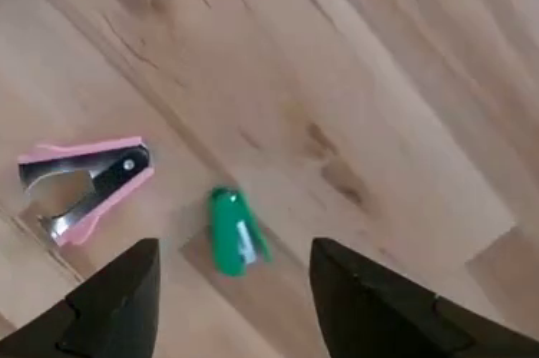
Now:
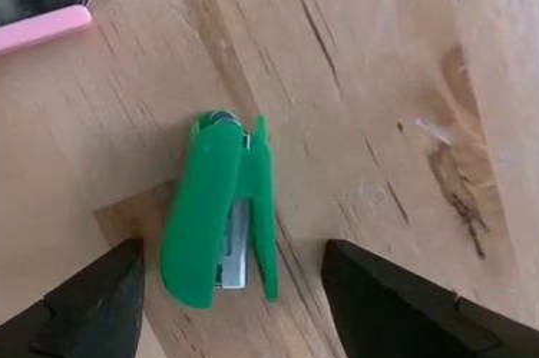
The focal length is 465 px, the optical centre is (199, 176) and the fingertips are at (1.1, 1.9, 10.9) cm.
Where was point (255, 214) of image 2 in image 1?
[249, 226]
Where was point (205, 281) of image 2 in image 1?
[238, 263]
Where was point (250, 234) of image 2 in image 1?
[250, 235]
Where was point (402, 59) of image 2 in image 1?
[290, 137]
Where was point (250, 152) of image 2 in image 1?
[236, 200]
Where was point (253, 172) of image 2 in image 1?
[242, 209]
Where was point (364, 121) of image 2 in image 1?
[284, 168]
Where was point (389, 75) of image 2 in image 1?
[287, 145]
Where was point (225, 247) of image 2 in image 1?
[241, 245]
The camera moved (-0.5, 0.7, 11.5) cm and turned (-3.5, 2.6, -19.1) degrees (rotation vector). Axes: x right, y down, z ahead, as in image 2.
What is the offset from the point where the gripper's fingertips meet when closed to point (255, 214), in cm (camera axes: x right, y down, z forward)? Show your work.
Same point in image 1: (249, 226)
Lens distortion: small
Without the rotation = (249, 226) rotated by (3.5, -2.6, 19.1) degrees = (214, 208)
Parallax in x = 214 - 255 = -41 px
Pixels from centre = 214 - 199 = 15 px
Depth = (focal length * move right - pixels from centre * move ahead) / parallax = (465 * (-0.5) - 15 * 11.5) / (-41) = (-232.5 - 172.5) / (-41) = -405 / (-41) = 9.9 cm
Right of the camera = (x - centre x) * depth / focal length = (255 - 199) * 9.9 / 465 = 1.2 cm
Down from the camera = (y - centre y) * depth / focal length = (214 - 176) * 9.9 / 465 = 0.8 cm
Offset = (right, down, depth) - fingertips = (1.2, 0.8, 9.9) - (1.1, 1.9, 10.9) = (0.1, -1.1, -1.0) cm
If I closed now, would that point be between the fingertips? maybe
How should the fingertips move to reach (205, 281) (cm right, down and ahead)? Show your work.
Same point in image 1: (238, 263)
Lens distortion: small
Without the rotation = (238, 263) rotated by (3.5, -2.6, 19.1) degrees = (191, 239)
Parallax in y = 239 - 281 = -42 px
Pixels from centre = 239 - 176 = 63 px
Depth = (focal length * move down - pixels from centre * move ahead) / parallax = (465 * 0.7 - 63 * 11.5) / (-42) = (325.5 - 724.5) / (-42) = -399 / (-42) = 9.5 cm
Right of the camera = (x - centre x) * depth / focal length = (205 - 199) * 9.5 / 465 = 0.1 cm
Down from the camera = (y - centre y) * depth / focal length = (281 - 176) * 9.5 / 465 = 2.1 cm
Offset = (right, down, depth) - fingertips = (0.1, 2.1, 9.5) - (1.1, 1.9, 10.9) = (-1.0, 0.2, -1.4) cm
If I closed now, would that point be between the fingertips? yes
